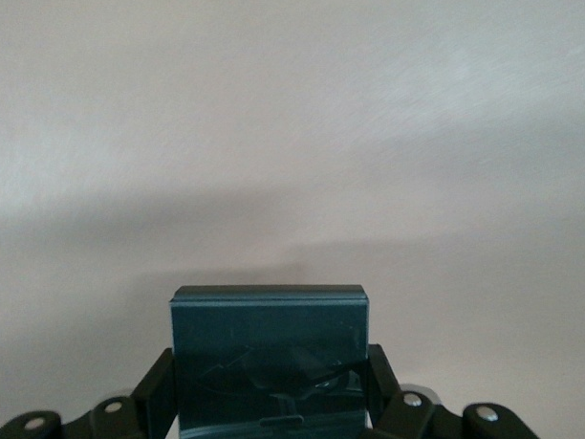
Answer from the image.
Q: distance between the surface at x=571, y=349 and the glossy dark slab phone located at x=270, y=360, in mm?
That's roughly 210 millimetres.
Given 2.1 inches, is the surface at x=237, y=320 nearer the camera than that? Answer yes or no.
no
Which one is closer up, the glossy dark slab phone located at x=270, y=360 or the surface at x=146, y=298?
The glossy dark slab phone located at x=270, y=360, by the look of it.
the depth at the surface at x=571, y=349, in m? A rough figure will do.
The camera is 0.23 metres from the surface at x=571, y=349.
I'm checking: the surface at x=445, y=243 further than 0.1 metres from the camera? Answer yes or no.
yes
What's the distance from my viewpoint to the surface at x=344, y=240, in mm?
Roughly 213 millimetres from the viewpoint.
